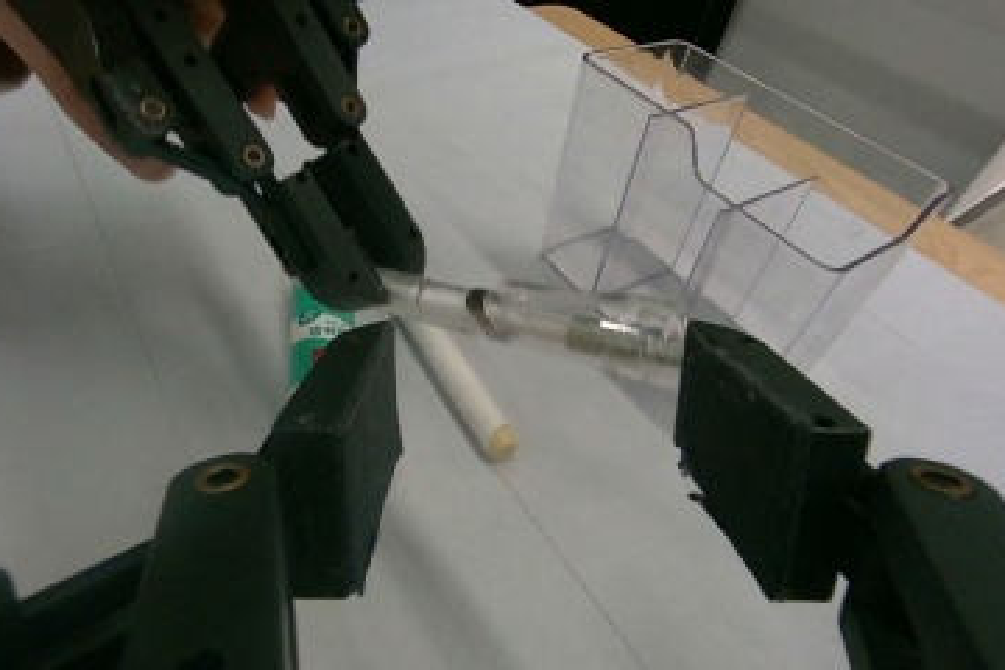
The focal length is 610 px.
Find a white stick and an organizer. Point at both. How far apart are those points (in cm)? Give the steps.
White stick: pixel (467, 395), depth ~ 23.0 cm
Organizer: pixel (735, 210), depth ~ 20.2 cm
Gap across the image ~ 11.1 cm
Depth gap = 23.0 - 20.2 = 2.8 cm
Total distance = sqrt(gap across the image**2 + depth gap**2) = sqrt(11.1**2 + 2.8**2) = 11.4 cm
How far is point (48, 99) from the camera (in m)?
0.353
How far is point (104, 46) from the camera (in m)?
0.121
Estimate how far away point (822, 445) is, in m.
0.068
